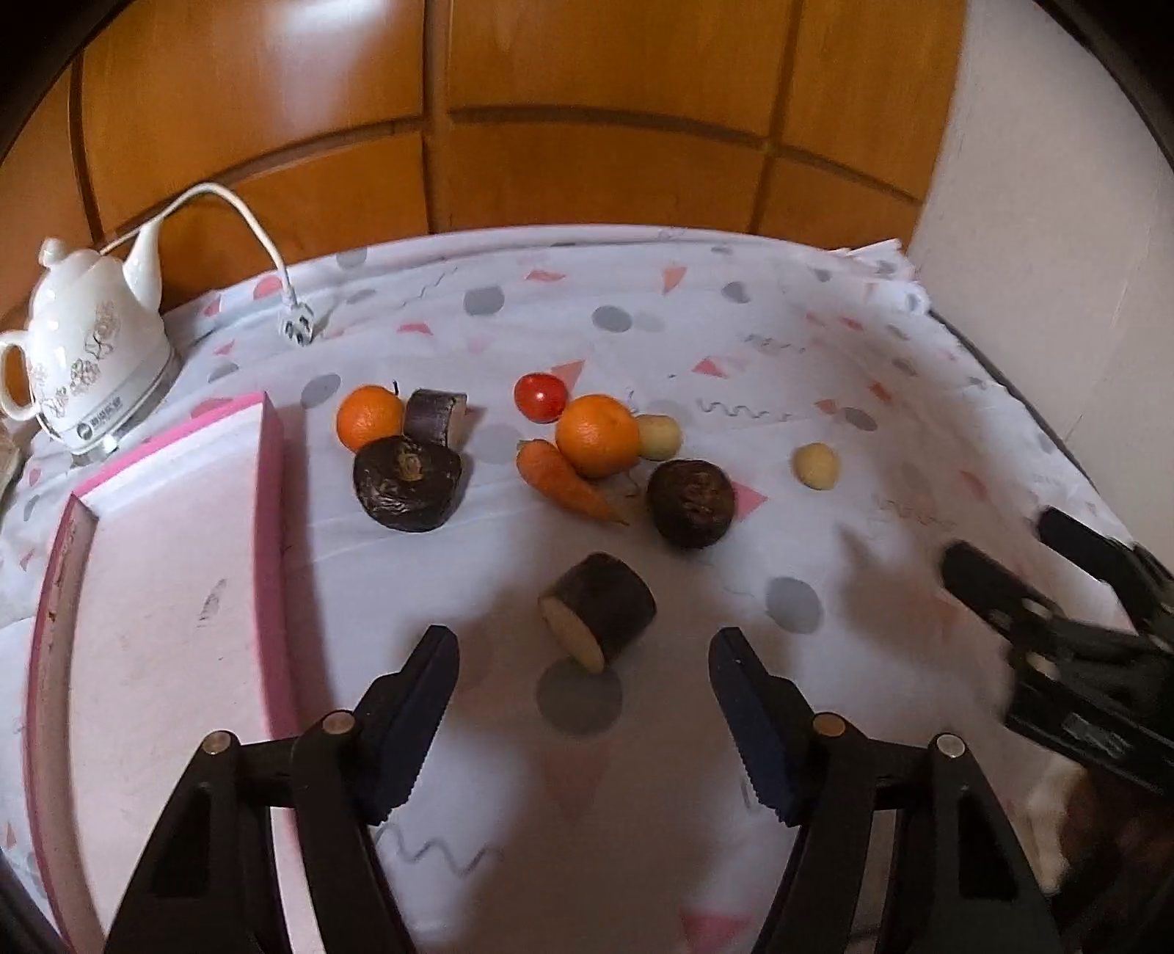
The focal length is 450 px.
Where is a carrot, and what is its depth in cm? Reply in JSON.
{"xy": [564, 481], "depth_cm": 20.1}
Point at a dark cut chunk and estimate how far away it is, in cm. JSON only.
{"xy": [599, 611], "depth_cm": 14.1}
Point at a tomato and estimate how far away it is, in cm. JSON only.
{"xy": [540, 397], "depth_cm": 23.4}
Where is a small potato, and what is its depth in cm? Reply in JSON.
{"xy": [657, 435], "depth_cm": 22.2}
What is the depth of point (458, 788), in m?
0.126
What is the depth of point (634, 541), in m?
0.199
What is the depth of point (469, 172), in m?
0.333
